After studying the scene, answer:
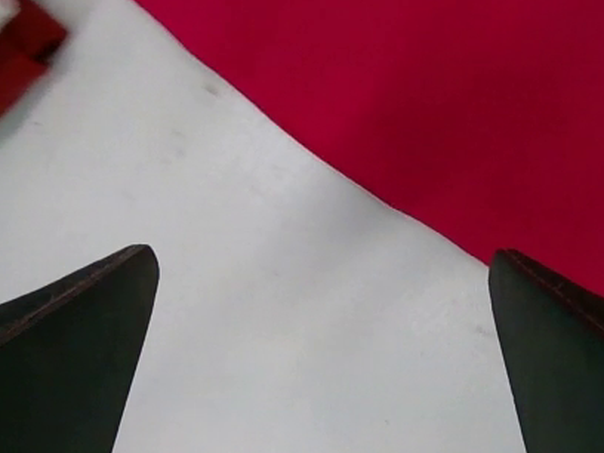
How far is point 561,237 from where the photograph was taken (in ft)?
0.886

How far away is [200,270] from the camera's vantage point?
323 mm

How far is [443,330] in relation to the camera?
0.982 ft

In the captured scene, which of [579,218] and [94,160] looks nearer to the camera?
[579,218]

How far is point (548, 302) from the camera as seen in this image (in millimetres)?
106

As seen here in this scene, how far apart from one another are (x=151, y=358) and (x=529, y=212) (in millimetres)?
226

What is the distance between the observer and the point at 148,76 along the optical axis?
0.979ft

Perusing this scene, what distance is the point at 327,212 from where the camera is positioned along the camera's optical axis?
0.971ft

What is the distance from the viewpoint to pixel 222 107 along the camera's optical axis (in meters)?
0.294

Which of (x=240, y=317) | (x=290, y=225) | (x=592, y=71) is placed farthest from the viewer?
(x=240, y=317)

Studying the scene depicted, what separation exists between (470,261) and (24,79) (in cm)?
23.8

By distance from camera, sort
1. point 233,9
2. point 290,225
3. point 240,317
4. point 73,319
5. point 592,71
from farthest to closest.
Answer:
point 240,317 > point 290,225 > point 233,9 > point 592,71 > point 73,319

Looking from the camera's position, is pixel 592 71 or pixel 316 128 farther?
pixel 316 128

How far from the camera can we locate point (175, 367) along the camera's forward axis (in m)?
0.344

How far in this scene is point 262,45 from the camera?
27.7 cm

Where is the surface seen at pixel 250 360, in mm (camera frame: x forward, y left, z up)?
(331, 28, -75)

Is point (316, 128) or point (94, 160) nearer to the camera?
point (316, 128)

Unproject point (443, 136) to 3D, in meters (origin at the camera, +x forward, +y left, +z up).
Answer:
(0.270, -0.067, 0.043)

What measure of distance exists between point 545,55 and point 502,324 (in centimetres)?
16.1

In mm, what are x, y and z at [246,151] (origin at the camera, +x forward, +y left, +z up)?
(297, 28, 38)

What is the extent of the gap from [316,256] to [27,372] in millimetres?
215

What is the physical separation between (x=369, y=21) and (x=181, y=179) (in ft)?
0.417

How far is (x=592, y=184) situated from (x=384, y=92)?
0.350 feet
